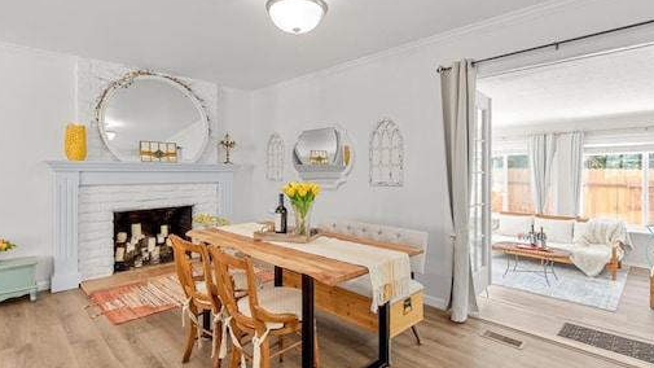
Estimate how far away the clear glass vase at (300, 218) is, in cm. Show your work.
Edge pixels: (301, 205), (300, 236)
Real size ≈ 21.4 cm
Size in the image = √((301 − 300)² + (236 − 205)²) = 31 px
Focal length ≈ 350 px
Depth = focal length × real size / size in the image = 350 × 21.4 / 31 = 241.6 cm
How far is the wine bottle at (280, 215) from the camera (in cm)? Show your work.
Edge pixels: (280, 193), (280, 233)
Real size ≈ 30.1 cm
Size in the image = 233 − 193 = 40 px
Depth = focal length × real size / size in the image = 350 × 30.1 / 40 = 263.4 cm
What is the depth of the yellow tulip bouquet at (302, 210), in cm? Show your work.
Edge pixels: (301, 181), (301, 234)
Real size ≈ 36.6 cm
Size in the image = 234 − 181 = 53 px
Depth = focal length × real size / size in the image = 350 × 36.6 / 53 = 241.7 cm
